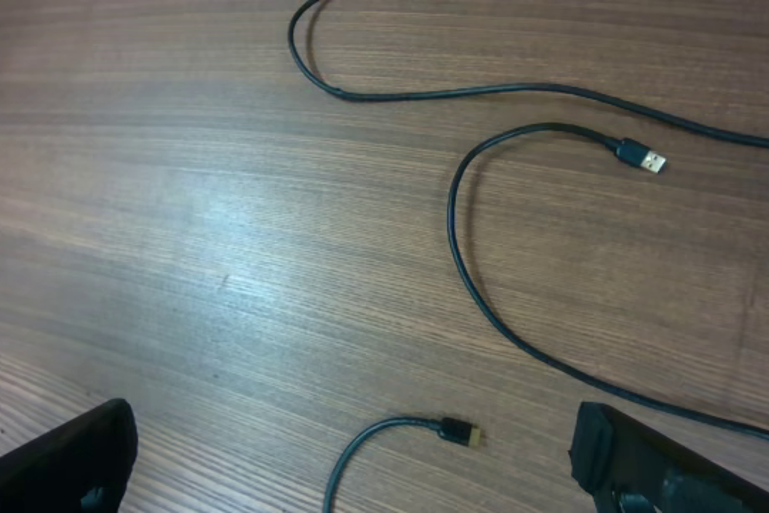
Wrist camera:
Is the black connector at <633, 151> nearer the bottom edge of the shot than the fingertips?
No
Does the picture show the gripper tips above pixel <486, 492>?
Yes
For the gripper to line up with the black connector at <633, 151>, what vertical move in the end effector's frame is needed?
Up by 0.2 cm
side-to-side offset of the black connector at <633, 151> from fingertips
Right by 19.5 cm
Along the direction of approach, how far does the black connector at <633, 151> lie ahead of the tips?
26.2 cm
